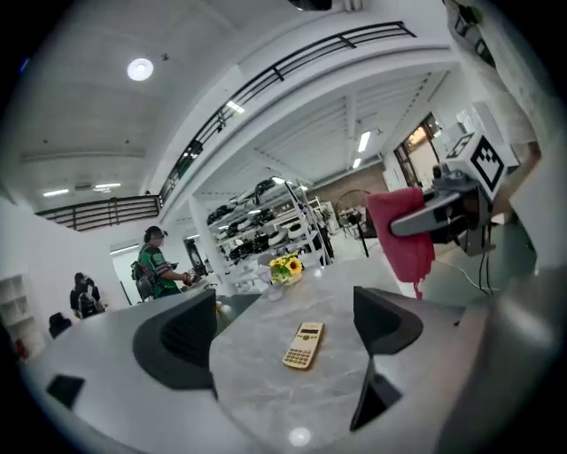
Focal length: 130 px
How far from the camera would you say the calculator @ x=304, y=344 is? Answer in a sentence.
The camera is 0.29 m from the calculator @ x=304, y=344.

Now find how far the calculator @ x=304, y=344 is from the spot at pixel x=361, y=283. Tell me briefly.
Around 0.33 m.

Which is nearer in depth, the spot at pixel x=361, y=283 or the spot at pixel x=304, y=166? Tell me briefly.
Looks like the spot at pixel x=361, y=283.

Estimate the camera's range to the spot at pixel x=263, y=144. Tell me briefly.
2.35 m, roughly.

camera to the spot at pixel x=197, y=269 distance pls
Answer in a sentence.
Its depth is about 1.84 m.

How far does the camera sit from the spot at pixel x=359, y=171? Tell me briefly.
About 4.99 m from the camera.

Next, the distance between the spot at pixel x=213, y=174 and the spot at pixel x=304, y=166. Tell me briefly.
Estimated: 2.82 m.

